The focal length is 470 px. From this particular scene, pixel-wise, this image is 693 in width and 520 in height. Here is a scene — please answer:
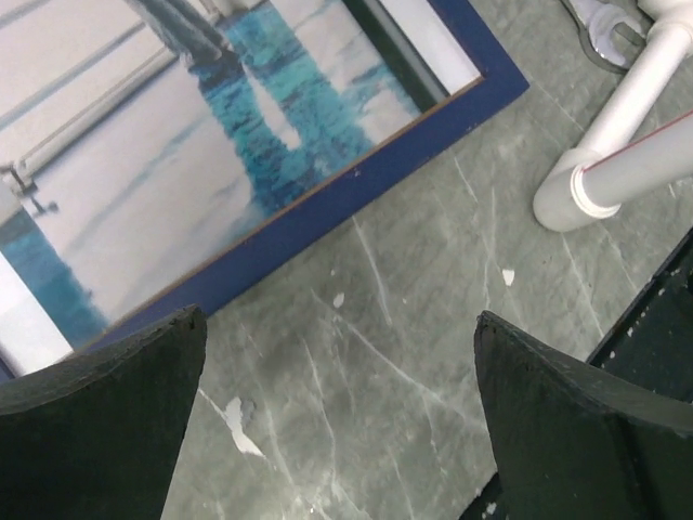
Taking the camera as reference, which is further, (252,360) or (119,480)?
(252,360)

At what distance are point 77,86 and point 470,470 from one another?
294 mm

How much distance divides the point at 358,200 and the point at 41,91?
0.554 feet

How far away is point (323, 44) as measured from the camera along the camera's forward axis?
0.888 ft

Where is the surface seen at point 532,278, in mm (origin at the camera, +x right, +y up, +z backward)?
(116, -12, -287)

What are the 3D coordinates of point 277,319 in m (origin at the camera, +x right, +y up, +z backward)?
(-0.037, -0.032, -0.252)

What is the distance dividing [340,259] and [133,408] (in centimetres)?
17.1

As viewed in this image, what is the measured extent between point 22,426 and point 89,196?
0.190 meters

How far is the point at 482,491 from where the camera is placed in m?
0.261

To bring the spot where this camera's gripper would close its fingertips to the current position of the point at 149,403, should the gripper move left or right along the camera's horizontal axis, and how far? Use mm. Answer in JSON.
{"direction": "left", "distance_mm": 44}

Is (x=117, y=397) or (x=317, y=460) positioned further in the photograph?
(x=317, y=460)

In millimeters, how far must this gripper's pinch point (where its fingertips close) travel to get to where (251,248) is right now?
108

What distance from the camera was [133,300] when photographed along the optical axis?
229 millimetres

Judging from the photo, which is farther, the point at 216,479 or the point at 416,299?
the point at 416,299

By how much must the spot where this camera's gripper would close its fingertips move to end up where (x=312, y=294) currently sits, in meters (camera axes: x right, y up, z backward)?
(-0.016, 0.000, -0.109)

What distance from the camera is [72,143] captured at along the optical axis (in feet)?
0.769

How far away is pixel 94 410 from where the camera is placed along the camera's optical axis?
0.087 meters

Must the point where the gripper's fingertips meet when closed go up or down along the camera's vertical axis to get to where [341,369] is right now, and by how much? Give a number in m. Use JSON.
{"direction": "down", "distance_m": 0.041}

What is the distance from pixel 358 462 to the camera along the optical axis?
0.816ft

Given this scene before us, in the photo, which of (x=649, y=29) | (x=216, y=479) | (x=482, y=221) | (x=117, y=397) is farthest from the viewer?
(x=649, y=29)

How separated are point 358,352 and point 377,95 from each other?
0.148m

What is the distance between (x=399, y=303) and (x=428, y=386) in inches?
1.94

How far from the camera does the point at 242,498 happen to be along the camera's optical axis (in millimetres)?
234

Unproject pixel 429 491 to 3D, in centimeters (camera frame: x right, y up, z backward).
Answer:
(4.6, -12.7, -25.4)

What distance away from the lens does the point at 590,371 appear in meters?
0.095

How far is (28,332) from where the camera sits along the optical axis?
217mm

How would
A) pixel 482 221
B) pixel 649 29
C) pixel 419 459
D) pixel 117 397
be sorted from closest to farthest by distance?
pixel 117 397, pixel 419 459, pixel 482 221, pixel 649 29
